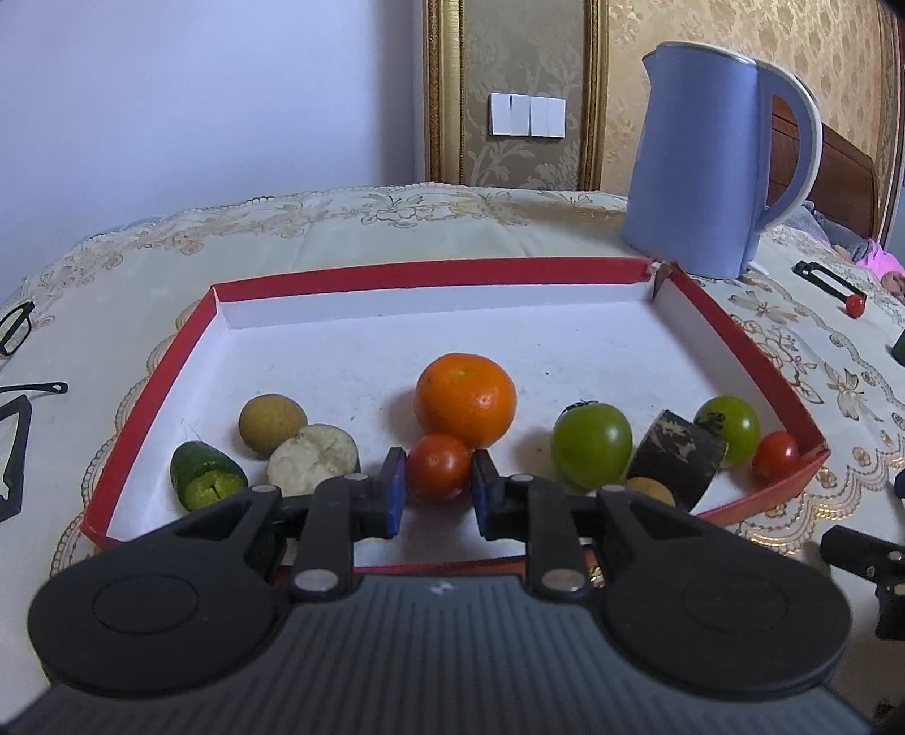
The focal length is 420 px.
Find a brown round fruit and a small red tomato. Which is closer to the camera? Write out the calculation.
Brown round fruit: pixel (272, 424), depth ≈ 16.2 cm
Small red tomato: pixel (439, 467), depth ≈ 13.7 cm
Compare the depths: 13.7 < 16.2
Closer to the camera: small red tomato
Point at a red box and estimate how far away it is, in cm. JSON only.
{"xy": [430, 272], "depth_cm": 26.0}
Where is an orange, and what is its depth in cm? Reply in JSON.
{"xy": [465, 399], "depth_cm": 16.2}
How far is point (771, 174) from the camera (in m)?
0.908
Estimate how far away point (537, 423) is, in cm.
19.4
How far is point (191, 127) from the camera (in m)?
0.648
